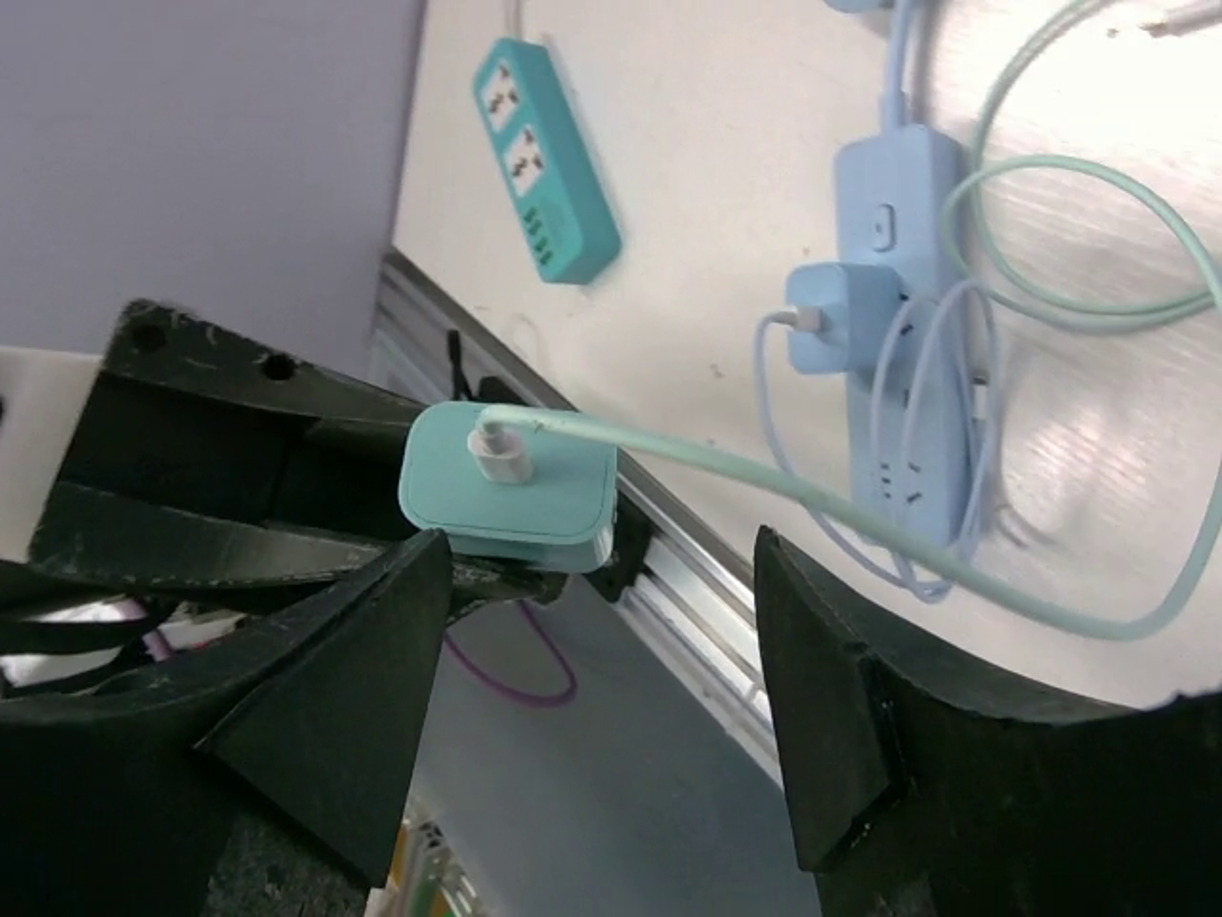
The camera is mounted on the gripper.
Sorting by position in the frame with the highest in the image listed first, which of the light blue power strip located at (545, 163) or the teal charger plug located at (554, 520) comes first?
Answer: The light blue power strip
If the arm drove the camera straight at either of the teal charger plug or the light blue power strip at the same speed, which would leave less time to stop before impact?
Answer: The teal charger plug
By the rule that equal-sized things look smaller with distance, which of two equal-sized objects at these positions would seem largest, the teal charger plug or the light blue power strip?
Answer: The teal charger plug
